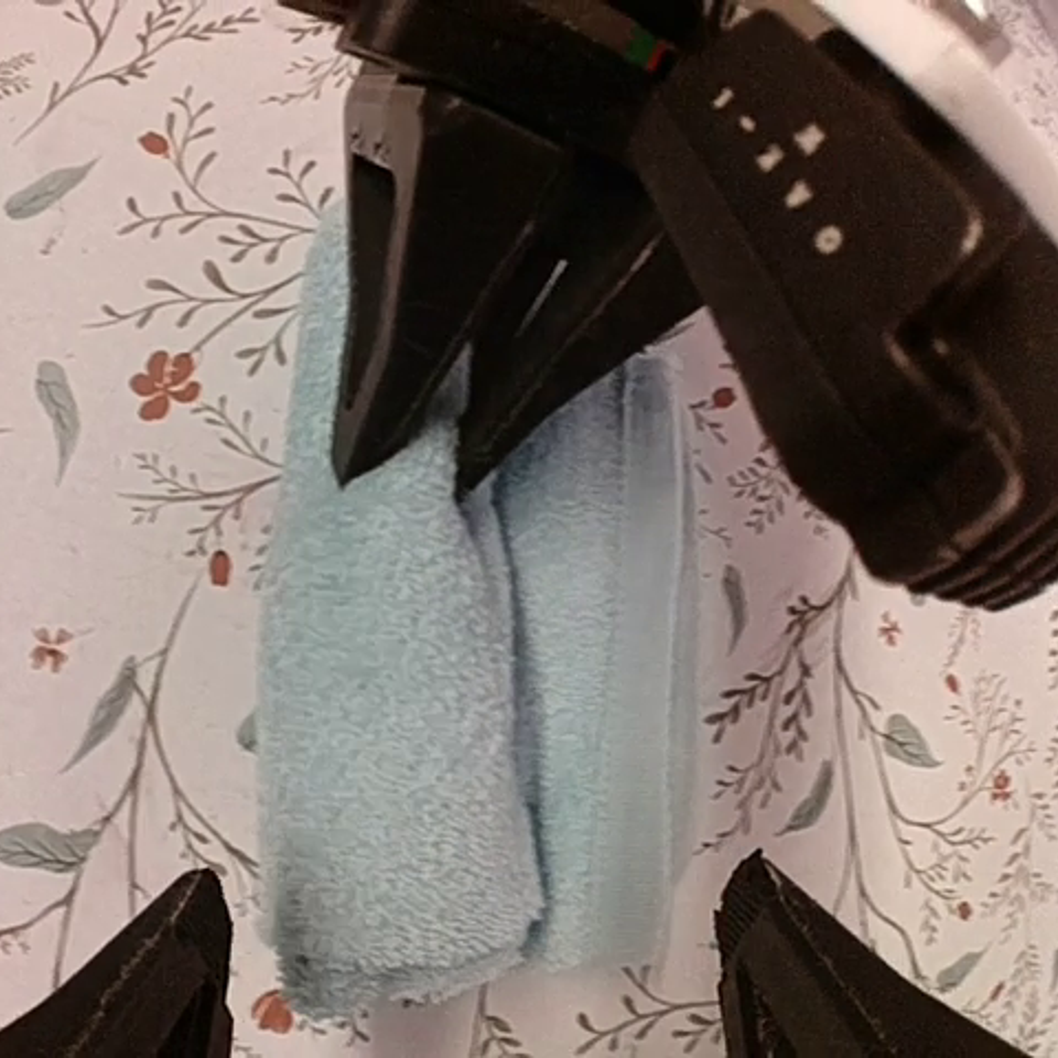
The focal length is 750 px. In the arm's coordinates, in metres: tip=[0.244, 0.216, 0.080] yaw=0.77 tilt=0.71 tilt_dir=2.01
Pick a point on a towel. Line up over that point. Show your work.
Towel: at (474, 726)
Spot straight below the gripper: (442, 875)
Error right in the image: about 0.007 m
Error up in the image: about 0.025 m
Image right, in the arm's axes = (cos(yaw), sin(yaw)) = (cos(0.77), sin(0.77)) = (0.718, 0.696)
Image up, in the arm's axes = (-sin(yaw), cos(yaw)) = (-0.696, 0.718)
Move = error right * image right + error up * image up = 0.007 * (0.718, 0.696) + 0.025 * (-0.696, 0.718) = (-0.012, 0.023) m
Target = tip + move = (0.244, 0.216) + (-0.012, 0.023) = (0.232, 0.239) m
Length of the move = sqrt((-0.012)^2 + 0.023^2) = 0.026 m
Lined up already (within 0.02 m)? 0.026 >= 0.02, so no
